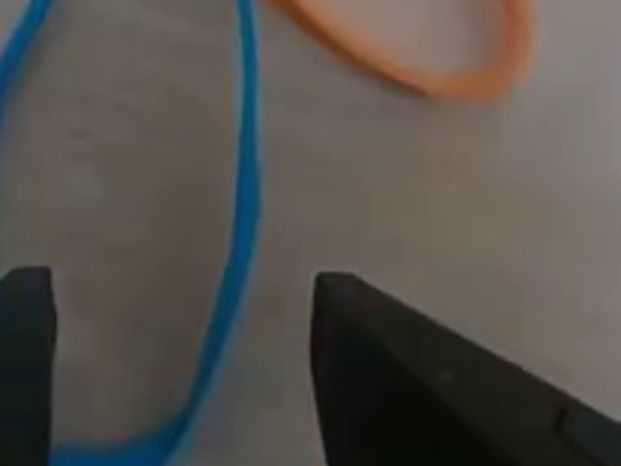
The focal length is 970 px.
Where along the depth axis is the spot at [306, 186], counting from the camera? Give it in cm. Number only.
11.7
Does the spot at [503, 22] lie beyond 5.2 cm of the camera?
yes
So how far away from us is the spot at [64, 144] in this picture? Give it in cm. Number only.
11.0
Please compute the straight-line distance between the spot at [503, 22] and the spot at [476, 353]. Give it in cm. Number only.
4.5
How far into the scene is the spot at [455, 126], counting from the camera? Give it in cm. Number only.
11.9
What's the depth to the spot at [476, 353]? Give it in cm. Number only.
9.0
